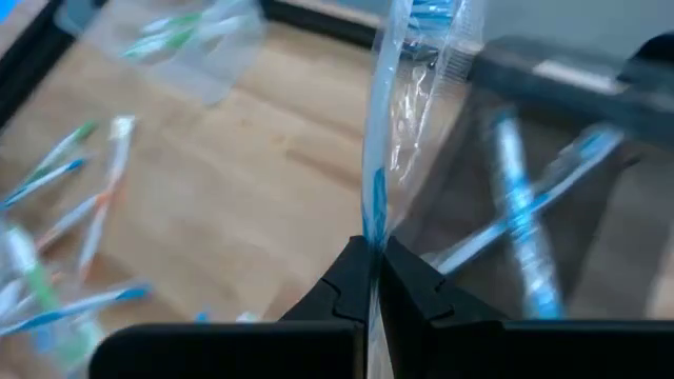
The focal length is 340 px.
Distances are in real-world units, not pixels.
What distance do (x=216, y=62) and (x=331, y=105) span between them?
0.164 meters

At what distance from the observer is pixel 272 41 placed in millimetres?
398

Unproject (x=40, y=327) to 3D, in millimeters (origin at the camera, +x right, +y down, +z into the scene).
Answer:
(-291, 133, 323)

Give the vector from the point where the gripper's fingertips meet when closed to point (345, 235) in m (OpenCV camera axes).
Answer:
(-0.008, 0.022, 0.193)

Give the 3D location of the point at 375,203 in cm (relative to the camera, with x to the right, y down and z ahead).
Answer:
(1.0, 0.4, 10.5)

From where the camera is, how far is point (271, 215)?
1.068 feet

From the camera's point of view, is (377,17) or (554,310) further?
(377,17)

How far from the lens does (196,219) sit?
343 mm

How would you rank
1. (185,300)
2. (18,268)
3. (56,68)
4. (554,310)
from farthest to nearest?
(56,68)
(18,268)
(185,300)
(554,310)

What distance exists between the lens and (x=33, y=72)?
0.470m

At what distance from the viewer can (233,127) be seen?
370 mm

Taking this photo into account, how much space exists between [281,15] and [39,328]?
408 millimetres

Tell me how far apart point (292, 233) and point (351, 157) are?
9.0cm

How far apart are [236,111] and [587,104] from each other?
328 mm

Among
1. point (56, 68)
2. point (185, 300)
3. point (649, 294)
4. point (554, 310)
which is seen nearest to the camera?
point (554, 310)

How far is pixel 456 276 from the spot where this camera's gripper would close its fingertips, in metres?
0.177

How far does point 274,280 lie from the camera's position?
0.304 meters

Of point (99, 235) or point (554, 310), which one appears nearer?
point (554, 310)

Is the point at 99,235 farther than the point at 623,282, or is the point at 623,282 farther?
the point at 99,235

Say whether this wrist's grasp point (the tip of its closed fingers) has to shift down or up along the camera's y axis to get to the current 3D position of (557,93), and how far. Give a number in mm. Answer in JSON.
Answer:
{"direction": "up", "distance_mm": 94}

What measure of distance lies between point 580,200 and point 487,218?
0.232 feet

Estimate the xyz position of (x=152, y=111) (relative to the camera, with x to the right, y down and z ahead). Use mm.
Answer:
(-230, -94, 406)

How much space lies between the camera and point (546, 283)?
21.6 centimetres

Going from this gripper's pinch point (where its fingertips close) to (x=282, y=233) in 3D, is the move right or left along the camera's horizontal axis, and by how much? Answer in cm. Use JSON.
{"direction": "left", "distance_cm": 6.7}

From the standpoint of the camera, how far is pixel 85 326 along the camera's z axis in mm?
314

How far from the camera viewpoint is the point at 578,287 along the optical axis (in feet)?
0.800

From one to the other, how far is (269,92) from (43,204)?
0.978ft
